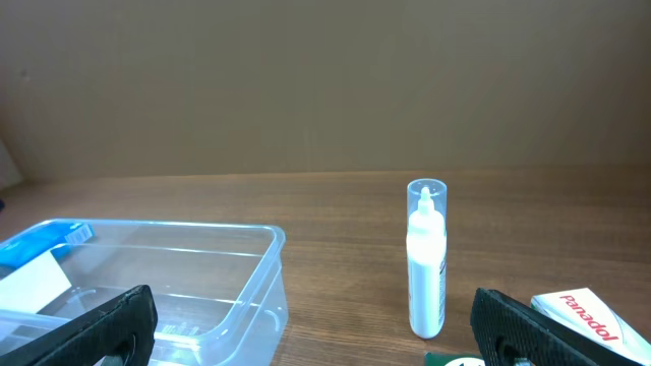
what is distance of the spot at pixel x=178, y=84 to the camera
657 mm.
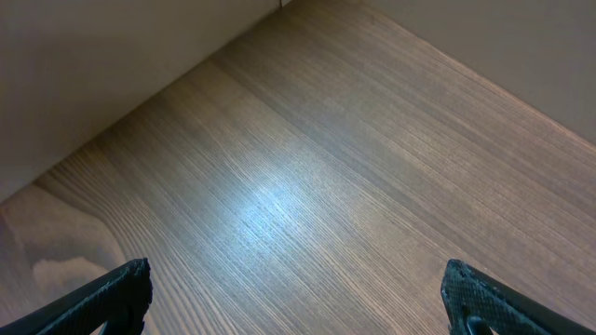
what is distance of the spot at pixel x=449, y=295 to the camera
92 mm.
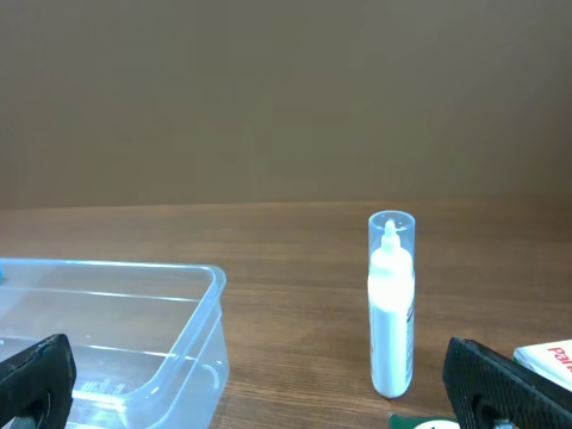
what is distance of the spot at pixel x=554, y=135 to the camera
539 mm.
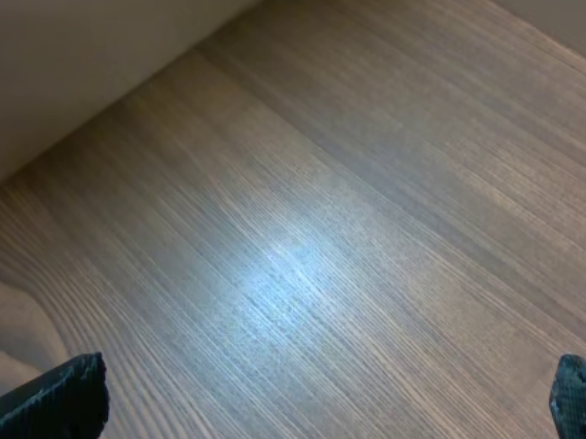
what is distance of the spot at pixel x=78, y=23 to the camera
436 mm.
